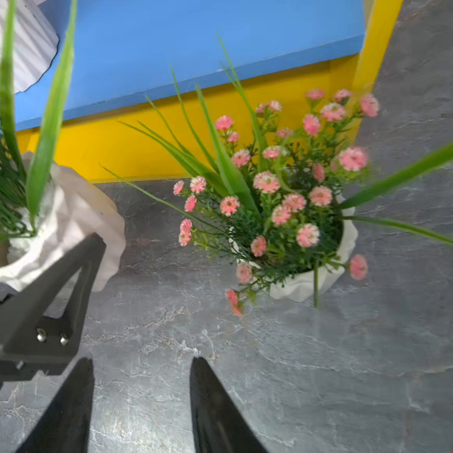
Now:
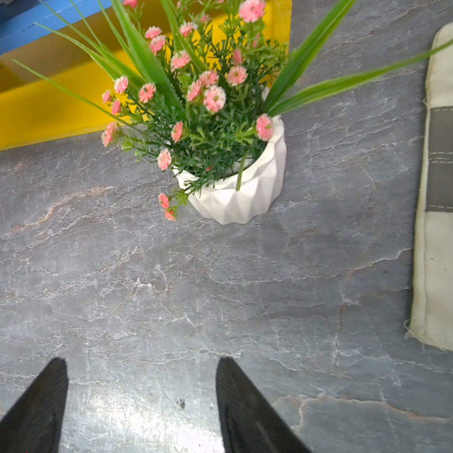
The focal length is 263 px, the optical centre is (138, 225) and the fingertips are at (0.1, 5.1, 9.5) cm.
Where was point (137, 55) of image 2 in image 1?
[223, 171]
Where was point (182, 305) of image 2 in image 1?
[230, 377]
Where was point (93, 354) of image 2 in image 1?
[135, 412]
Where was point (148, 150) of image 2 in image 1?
[219, 247]
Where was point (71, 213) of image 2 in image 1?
[116, 260]
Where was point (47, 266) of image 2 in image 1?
[89, 311]
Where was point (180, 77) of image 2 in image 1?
[263, 195]
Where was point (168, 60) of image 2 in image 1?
[252, 176]
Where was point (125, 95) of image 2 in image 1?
[202, 198]
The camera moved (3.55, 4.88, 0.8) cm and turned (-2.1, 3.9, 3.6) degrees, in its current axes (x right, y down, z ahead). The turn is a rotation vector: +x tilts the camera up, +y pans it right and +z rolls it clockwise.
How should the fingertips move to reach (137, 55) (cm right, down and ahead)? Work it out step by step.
Match in image 1: (223, 171)
Lens distortion: small
Corrected for the turn = (223, 171) rotated by (2.1, -3.9, -3.6) degrees = (200, 157)
Disparity in y = 157 - 55 = 102 px
Pixels from centre = 157 - 225 = -68 px
Depth = (focal length * move down - pixels from centre * move ahead) / disparity = (263 * 4.88 - (-68) * 0.8) / 102 = (1283.44 - (-54.4)) / 102 = 1337.84 / 102 = 13.1 cm
Right of the camera ~ -0.1 cm
Down from the camera ~ -7.9 cm
From the fingertips = (right, down, depth) - fingertips = (-0.1, -7.9, 13.1) - (0.1, 5.1, 9.5) = (-0.2, -13.0, 3.6) cm
Between the fingers? no
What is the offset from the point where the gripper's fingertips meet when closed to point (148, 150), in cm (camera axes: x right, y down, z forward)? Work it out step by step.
Match in image 1: (219, 247)
Lens distortion: small
Corrected for the turn = (219, 247) rotated by (2.1, -3.9, -3.6) degrees = (201, 233)
Disparity in y = 233 - 150 = 83 px
Pixels from centre = 233 - 225 = 8 px
Depth = (focal length * move down - pixels from centre * move ahead) / disparity = (263 * 4.88 - 8 * 0.8) / 83 = (1283.44 - 6.4) / 83 = 1277.04 / 83 = 15.4 cm
Right of the camera ~ 0.5 cm
Down from the camera ~ -4.0 cm
From the fingertips = (right, down, depth) - fingertips = (0.5, -4.0, 15.4) - (0.1, 5.1, 9.5) = (0.4, -9.1, 5.9) cm
Between the fingers? no
